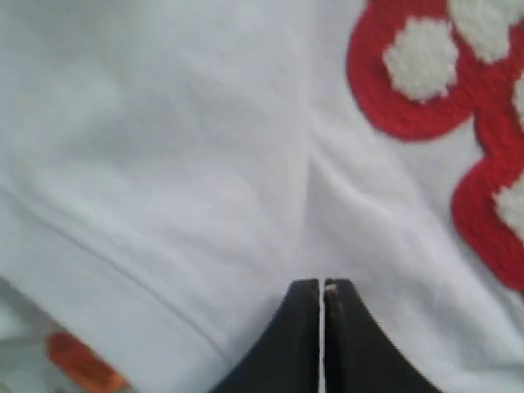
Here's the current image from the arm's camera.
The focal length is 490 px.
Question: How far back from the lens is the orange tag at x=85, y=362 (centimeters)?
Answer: 15.0 centimeters

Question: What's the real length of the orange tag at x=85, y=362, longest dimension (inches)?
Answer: 1.0 inches

